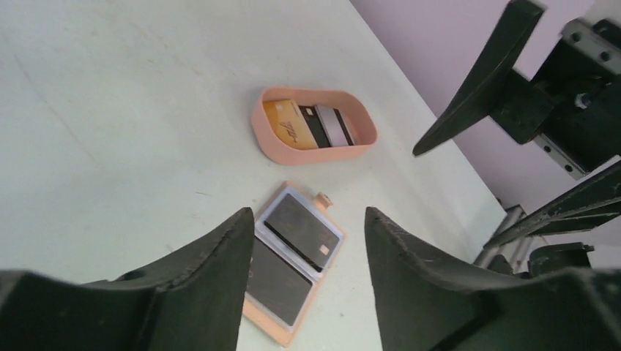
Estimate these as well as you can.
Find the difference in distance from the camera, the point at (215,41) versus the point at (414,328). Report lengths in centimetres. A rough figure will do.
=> 38 centimetres
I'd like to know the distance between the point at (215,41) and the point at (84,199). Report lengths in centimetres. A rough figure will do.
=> 29 centimetres
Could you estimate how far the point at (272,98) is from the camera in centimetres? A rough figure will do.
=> 42 centimetres
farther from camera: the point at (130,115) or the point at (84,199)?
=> The point at (130,115)
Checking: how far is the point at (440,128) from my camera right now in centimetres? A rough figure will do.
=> 24 centimetres
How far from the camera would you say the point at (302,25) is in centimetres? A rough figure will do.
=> 60 centimetres
